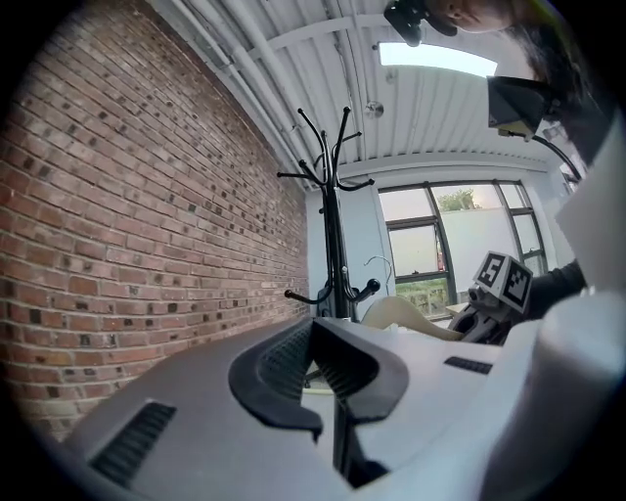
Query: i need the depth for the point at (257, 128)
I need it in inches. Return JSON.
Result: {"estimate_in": 45.4}
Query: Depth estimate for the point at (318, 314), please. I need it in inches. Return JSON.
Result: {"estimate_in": 69.8}
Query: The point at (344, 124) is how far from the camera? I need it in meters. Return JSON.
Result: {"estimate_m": 0.356}
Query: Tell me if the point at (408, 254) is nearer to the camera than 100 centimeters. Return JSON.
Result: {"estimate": false}
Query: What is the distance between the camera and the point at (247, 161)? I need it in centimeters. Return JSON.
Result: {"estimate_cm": 102.2}
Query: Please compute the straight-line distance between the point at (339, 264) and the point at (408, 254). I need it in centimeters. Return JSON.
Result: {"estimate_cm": 214.4}
